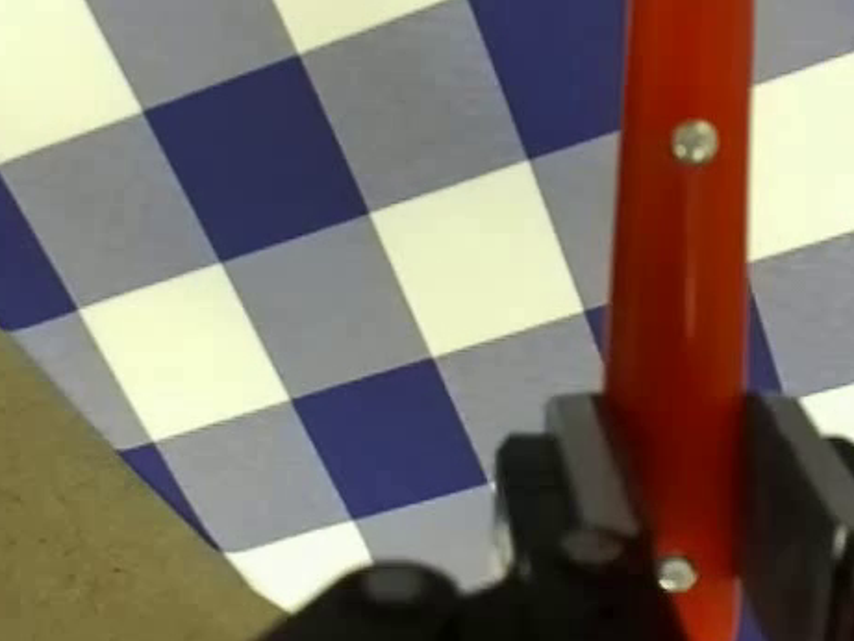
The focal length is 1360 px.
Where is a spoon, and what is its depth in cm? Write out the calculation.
Pixel: (686, 210)
Opposite edges: (616, 160), (748, 162)
Size in the image = sqrt((748 - 616)^2 + (162 - 160)^2) = 132 px
Real size ≈ 1.5 cm
Distance = focal length * real size / size in the image = 1360 * 1.5 / 132 = 15.5 cm
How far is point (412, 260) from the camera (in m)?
0.338
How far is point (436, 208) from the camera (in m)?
0.330
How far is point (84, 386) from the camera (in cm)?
36.6
